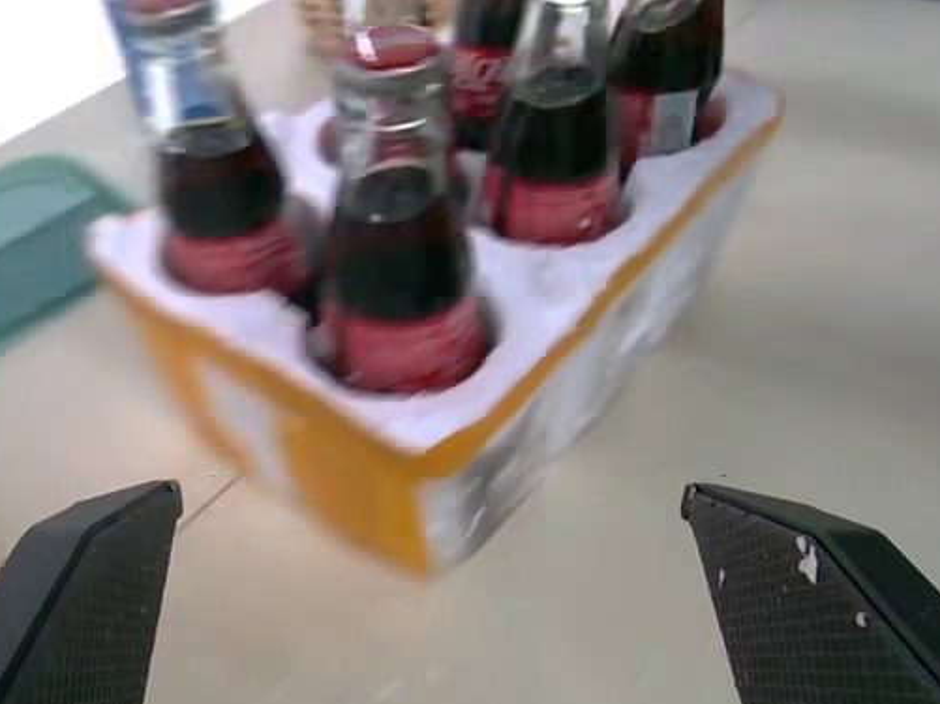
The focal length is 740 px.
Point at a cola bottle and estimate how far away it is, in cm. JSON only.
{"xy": [550, 179], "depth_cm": 25.7}
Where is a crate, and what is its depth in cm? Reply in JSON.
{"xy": [413, 475], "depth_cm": 21.9}
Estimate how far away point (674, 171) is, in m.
0.283
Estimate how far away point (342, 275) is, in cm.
21.6
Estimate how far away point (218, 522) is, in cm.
31.6
